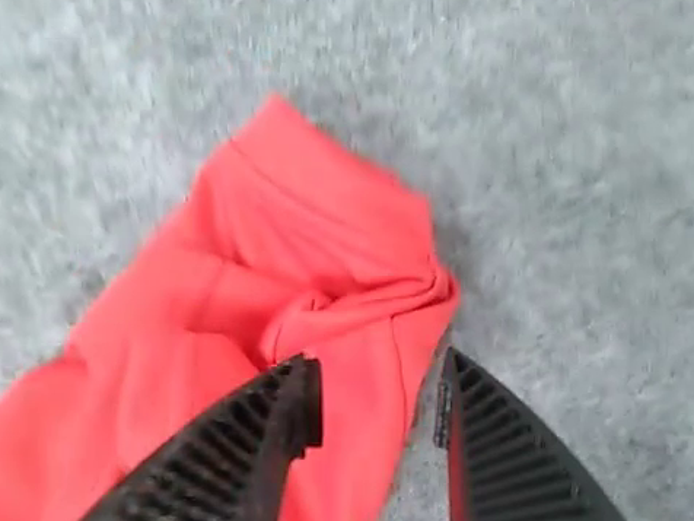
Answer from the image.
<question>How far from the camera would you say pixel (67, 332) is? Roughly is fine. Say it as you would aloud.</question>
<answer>twenty-two centimetres</answer>
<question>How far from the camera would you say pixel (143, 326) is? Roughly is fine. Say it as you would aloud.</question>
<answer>twenty centimetres</answer>
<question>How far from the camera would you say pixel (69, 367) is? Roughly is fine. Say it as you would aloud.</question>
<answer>twenty-one centimetres</answer>
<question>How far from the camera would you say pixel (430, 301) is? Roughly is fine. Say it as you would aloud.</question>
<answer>nineteen centimetres</answer>
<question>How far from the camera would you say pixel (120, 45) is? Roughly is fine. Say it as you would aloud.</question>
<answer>twenty-two centimetres</answer>
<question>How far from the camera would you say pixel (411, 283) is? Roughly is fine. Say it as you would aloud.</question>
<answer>nineteen centimetres</answer>
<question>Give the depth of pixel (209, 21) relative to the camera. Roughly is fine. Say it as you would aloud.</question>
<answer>twenty-two centimetres</answer>
